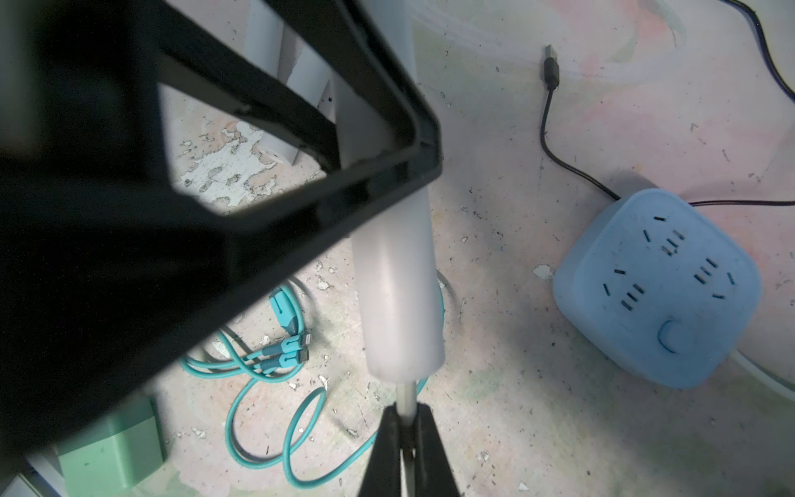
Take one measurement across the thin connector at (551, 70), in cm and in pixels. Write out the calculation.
Physical size: about 3.8 cm
Edges: (550, 44), (552, 90)
Apparent size = sqrt((552 - 550)^2 + (90 - 44)^2) = 46 px
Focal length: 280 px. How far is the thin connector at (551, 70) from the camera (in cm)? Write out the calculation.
Depth = focal length * physical size / apparent size = 280 * 3.8 / 46 = 23.1 cm
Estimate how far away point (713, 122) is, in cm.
21.8
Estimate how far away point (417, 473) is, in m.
0.070
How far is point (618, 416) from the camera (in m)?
0.191
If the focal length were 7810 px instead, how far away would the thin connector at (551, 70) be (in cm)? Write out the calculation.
Depth = focal length * physical size / apparent size = 7810 * 3.8 / 46 = 645.2 cm
